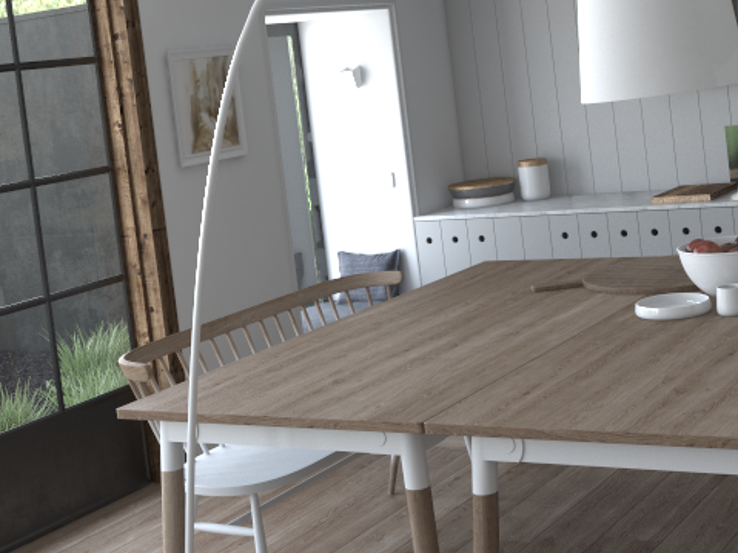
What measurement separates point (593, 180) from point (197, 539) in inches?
123

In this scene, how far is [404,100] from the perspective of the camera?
22.8 ft

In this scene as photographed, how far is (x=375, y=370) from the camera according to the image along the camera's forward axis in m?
3.67

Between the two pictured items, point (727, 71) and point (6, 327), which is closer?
point (727, 71)

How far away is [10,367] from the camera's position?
498cm

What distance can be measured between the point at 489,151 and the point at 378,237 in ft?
2.57

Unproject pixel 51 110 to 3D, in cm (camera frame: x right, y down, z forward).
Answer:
(-120, -63, 514)

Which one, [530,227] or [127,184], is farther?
[530,227]

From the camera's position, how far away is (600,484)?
4863mm

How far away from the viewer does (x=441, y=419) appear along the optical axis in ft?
10.2

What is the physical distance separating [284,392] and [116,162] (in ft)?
6.97

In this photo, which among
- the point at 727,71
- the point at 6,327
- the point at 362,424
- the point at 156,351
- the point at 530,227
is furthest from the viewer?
the point at 530,227

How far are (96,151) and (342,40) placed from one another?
81.8 inches

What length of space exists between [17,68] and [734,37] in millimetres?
2714

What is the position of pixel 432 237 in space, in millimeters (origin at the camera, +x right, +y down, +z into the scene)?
(324, -200, 6967)

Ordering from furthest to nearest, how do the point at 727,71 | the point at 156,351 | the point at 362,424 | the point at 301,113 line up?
the point at 301,113, the point at 156,351, the point at 727,71, the point at 362,424

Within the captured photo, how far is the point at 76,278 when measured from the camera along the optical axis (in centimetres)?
525

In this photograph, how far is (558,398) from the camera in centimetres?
316

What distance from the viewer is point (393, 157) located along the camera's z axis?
23.0ft

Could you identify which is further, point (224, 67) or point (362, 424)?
point (224, 67)

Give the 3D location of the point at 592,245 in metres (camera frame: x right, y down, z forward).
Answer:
(1.07, -0.15, 6.49)

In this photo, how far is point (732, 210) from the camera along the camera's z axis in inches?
239

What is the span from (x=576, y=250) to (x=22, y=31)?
112 inches
